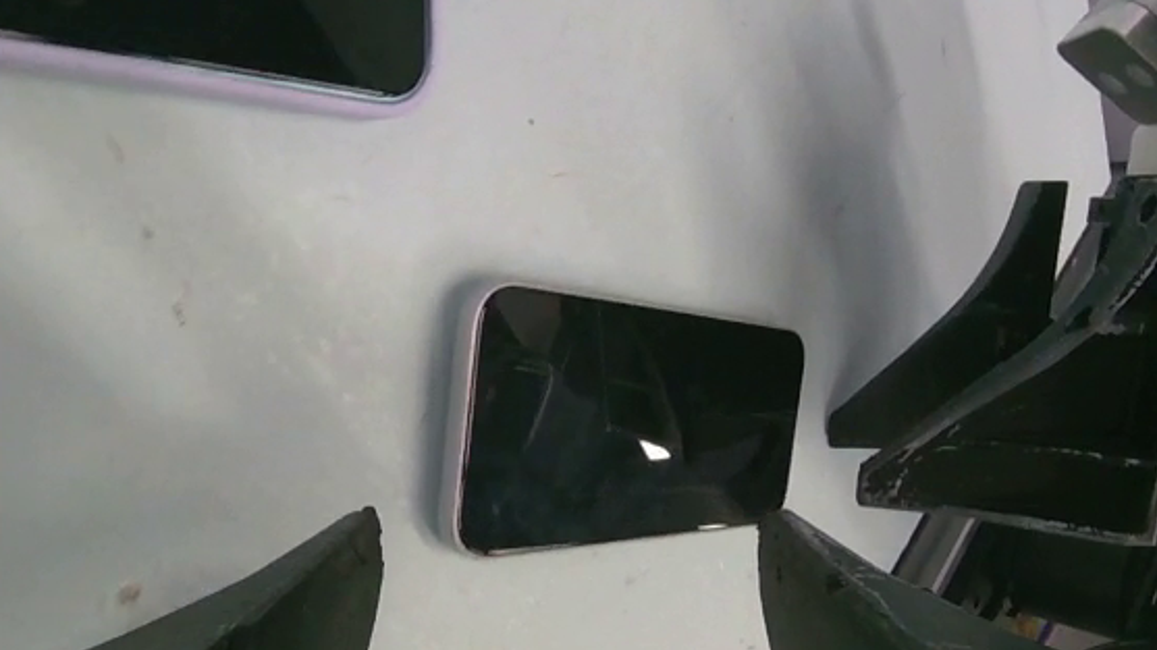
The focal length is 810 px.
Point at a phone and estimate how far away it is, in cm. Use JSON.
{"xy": [615, 422], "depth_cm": 23.3}
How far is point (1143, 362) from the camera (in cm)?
22.5
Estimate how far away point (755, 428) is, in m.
0.278
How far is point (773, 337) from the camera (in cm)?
27.8
